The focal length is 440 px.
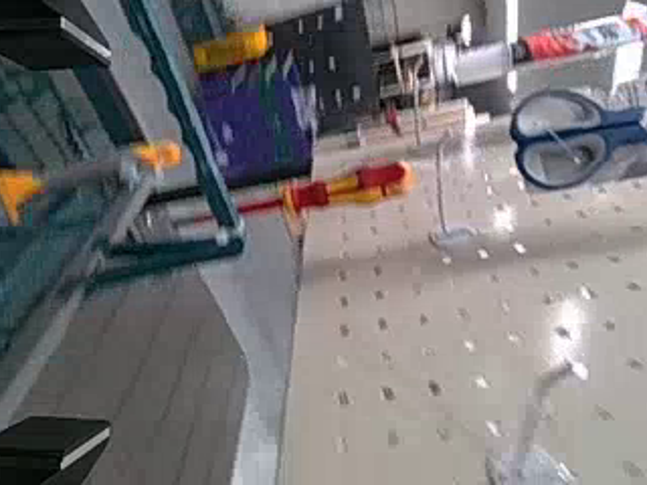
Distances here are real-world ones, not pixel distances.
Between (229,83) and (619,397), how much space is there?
266.1cm

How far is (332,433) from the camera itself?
263 millimetres

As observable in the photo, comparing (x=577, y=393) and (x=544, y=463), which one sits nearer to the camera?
(x=544, y=463)

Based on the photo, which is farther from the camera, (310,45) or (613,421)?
(310,45)

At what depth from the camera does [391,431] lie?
255 millimetres

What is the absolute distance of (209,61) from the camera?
277.4 cm

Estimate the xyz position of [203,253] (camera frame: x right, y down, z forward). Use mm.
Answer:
(-78, 7, 286)

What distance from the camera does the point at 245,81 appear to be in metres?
2.537

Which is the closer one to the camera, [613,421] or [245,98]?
[613,421]

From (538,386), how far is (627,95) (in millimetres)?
215

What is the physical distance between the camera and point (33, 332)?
0.255 metres

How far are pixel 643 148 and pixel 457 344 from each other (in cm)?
18.7

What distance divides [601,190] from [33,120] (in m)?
0.518

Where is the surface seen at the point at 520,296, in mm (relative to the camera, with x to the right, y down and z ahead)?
(141, 39, 309)

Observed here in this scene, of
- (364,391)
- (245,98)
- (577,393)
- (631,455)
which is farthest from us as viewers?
(245,98)

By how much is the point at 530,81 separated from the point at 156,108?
9.185 ft

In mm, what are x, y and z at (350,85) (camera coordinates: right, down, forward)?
(200, -1147, 3195)

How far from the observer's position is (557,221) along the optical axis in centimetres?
36.0

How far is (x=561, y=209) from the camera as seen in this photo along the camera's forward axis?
37.1 cm

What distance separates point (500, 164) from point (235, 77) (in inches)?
98.32

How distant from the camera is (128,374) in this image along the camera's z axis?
1.786 ft

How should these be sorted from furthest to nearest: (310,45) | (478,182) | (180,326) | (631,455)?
(310,45) → (180,326) → (478,182) → (631,455)

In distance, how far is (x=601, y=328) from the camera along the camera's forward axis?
27.3 centimetres
